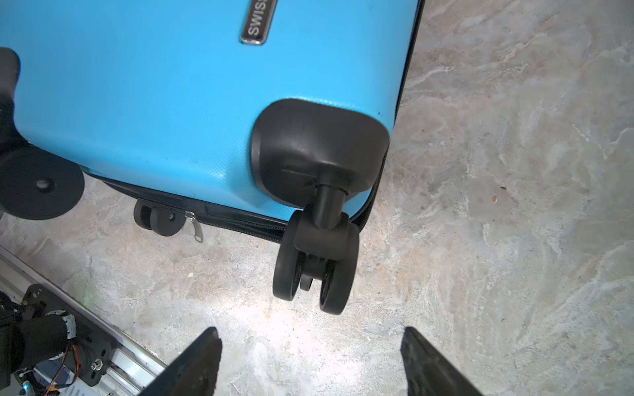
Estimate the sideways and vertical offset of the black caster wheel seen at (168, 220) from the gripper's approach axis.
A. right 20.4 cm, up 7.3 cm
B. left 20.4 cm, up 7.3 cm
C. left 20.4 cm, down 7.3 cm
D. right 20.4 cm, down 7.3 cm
C
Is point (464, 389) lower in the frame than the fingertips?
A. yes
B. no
A
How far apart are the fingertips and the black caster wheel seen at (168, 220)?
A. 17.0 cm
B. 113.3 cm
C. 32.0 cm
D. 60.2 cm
C
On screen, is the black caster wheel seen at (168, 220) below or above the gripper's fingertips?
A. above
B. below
A
